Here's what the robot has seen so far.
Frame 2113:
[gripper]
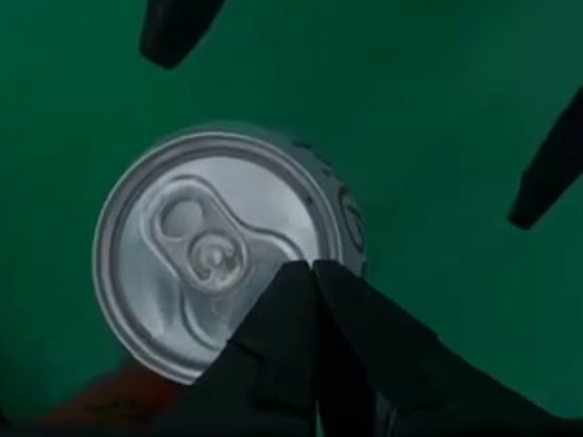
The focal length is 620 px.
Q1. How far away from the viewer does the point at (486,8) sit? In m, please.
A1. 0.25 m.

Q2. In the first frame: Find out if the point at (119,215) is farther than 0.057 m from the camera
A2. Yes.

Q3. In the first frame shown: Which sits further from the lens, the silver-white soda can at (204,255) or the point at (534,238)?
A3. The point at (534,238).

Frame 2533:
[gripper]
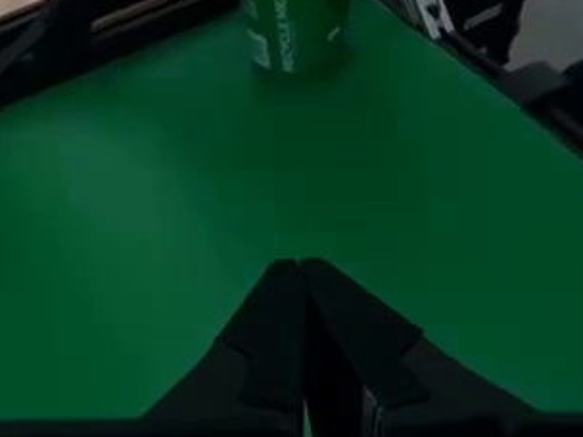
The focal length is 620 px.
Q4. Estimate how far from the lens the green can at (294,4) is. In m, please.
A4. 0.34 m.

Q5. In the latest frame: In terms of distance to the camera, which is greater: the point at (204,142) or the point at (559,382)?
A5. The point at (204,142).

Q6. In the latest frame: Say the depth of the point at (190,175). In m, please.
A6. 0.35 m.

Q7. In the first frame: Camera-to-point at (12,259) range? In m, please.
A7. 0.26 m.

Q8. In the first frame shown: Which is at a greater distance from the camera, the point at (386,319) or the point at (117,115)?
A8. The point at (117,115).

